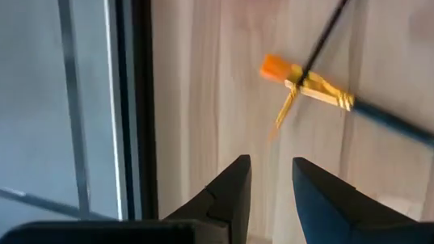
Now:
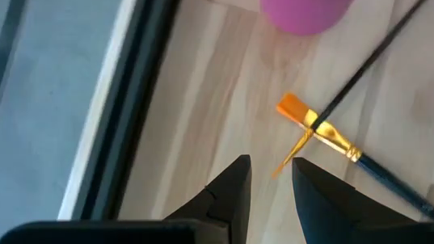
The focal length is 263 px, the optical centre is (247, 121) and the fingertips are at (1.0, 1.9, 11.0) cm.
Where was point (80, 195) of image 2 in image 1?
[122, 190]
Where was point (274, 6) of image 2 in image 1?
out of view
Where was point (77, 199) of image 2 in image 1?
[120, 193]
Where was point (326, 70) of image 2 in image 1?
[302, 18]
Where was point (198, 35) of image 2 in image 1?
[174, 19]
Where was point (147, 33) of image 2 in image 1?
[127, 34]
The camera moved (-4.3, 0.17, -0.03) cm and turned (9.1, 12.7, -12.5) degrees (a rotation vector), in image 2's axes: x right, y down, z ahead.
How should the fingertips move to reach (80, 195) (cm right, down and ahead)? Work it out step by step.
Same point in image 1: (122, 190)
Lens distortion: small
With the camera's turn undone = (122, 190) rotated by (-9.1, -12.7, 12.5) degrees = (10, 209)
Parallax in x = 10 - 80 = -70 px
Pixels from centre = 10 - 247 = -237 px
Depth = (focal length * move right - pixels from centre * move ahead) / parallax = (263 * (-4.3) - (-237) * (-0.03)) / (-70) = (-1130.9 - 7.11) / (-70) = -1138.01 / (-70) = 16.3 cm
Right of the camera: about -10.5 cm
Down from the camera: about 4.6 cm
Offset = (right, down, depth) - fingertips = (-10.5, 4.6, 16.3) - (1.0, 1.9, 11.0) = (-11.5, 2.7, 5.3) cm
Between the fingers? no
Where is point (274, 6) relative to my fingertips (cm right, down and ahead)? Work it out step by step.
Same point in image 1: out of view, so can't triangulate
Depth by eye: about 14.2 cm
Right of the camera = (x - centre x) * depth / focal length = (274 - 247) * 14.2 / 263 = 1.5 cm
Down from the camera = (y - centre y) * depth / focal length = (6 - 121) * 14.2 / 263 = -6.2 cm
Offset = (right, down, depth) - fingertips = (1.5, -6.2, 14.2) - (1.0, 1.9, 11.0) = (0.5, -8.1, 3.2) cm
Between the fingers? no
